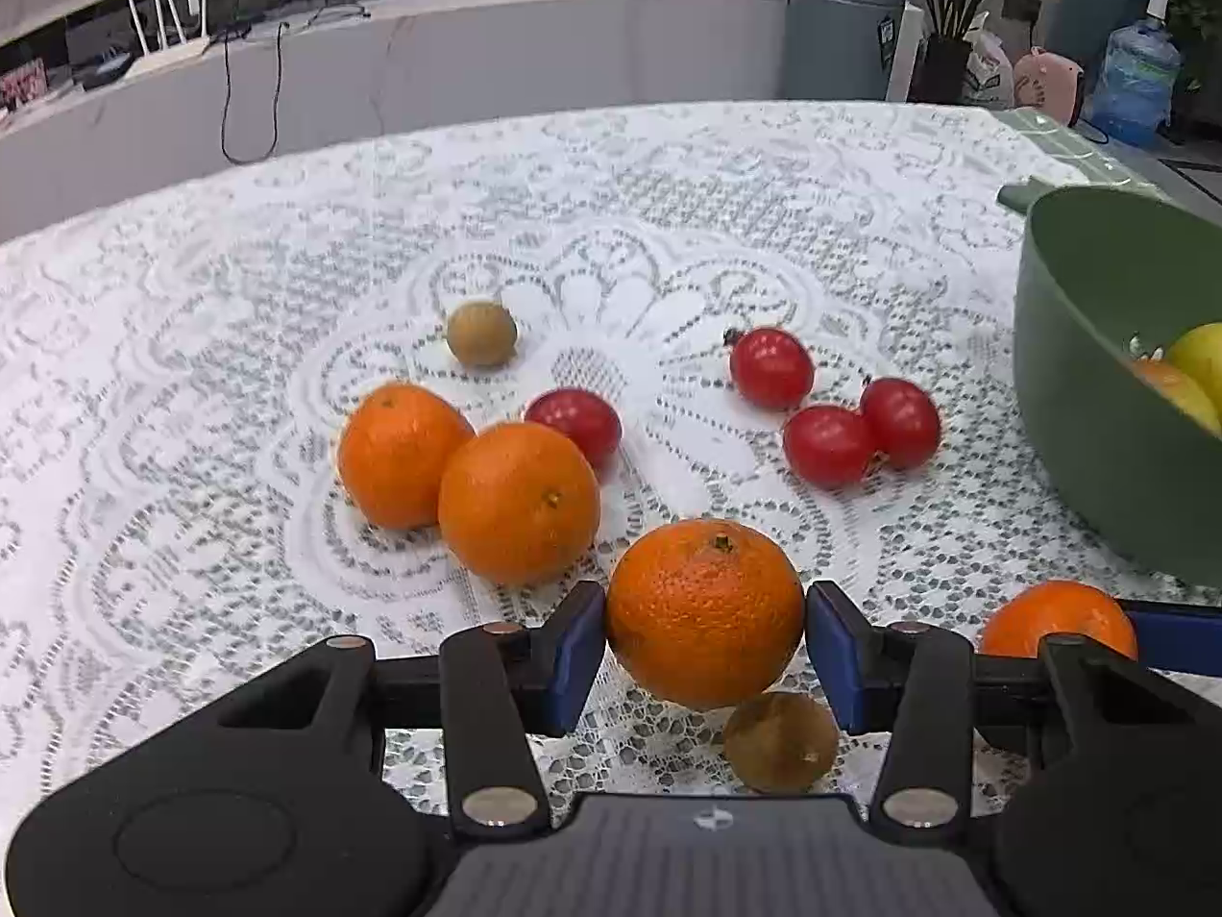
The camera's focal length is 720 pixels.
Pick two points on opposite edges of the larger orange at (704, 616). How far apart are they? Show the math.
Actual span ≈ 3.9 cm
Endpoints: (704, 520), (704, 708)
Span in the image = 708 − 520 = 188 px
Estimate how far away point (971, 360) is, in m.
0.31
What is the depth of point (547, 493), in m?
0.19
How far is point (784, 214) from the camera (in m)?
0.39
